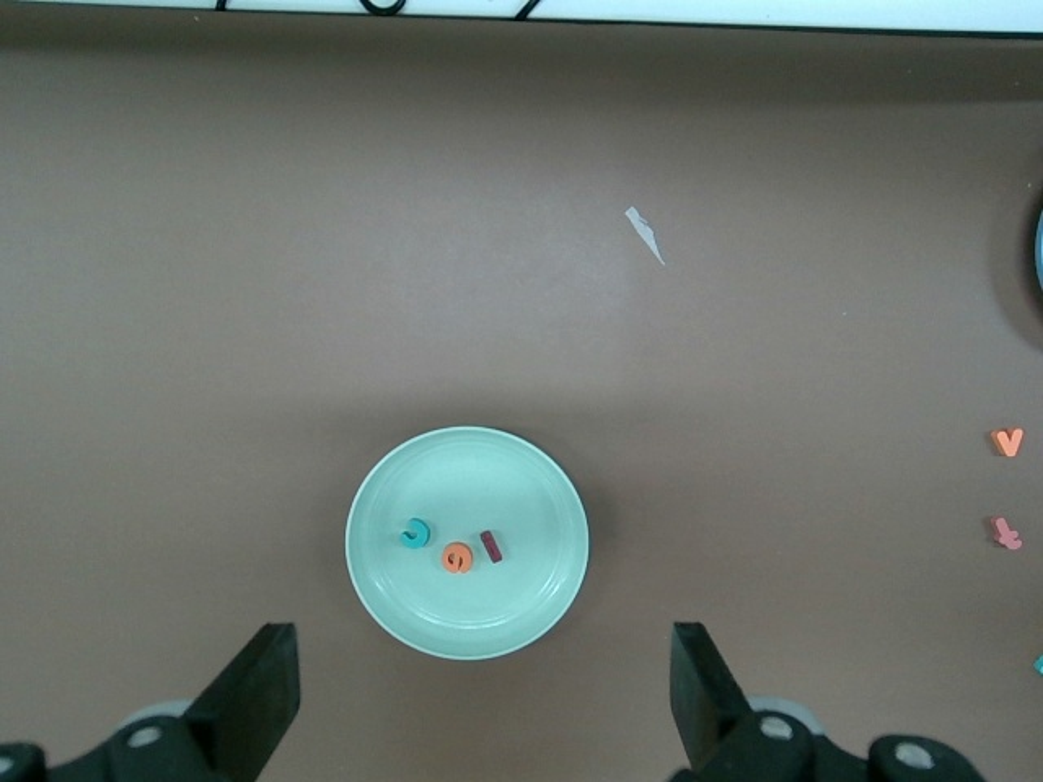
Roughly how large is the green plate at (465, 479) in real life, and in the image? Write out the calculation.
Physical size ≈ 19.6 cm
Opposite edges: (346, 543), (587, 543)
Size in the image = 587 - 346 = 241 px
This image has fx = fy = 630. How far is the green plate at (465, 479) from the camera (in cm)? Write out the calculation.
Depth = focal length * physical size / size in the image = 630 * 19.6 / 241 = 51.2 cm
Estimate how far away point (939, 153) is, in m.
0.518
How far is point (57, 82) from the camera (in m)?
0.487
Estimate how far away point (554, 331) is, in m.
0.523
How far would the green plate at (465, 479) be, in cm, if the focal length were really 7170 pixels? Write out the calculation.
Depth = focal length * physical size / size in the image = 7170 * 19.6 / 241 = 583.1 cm
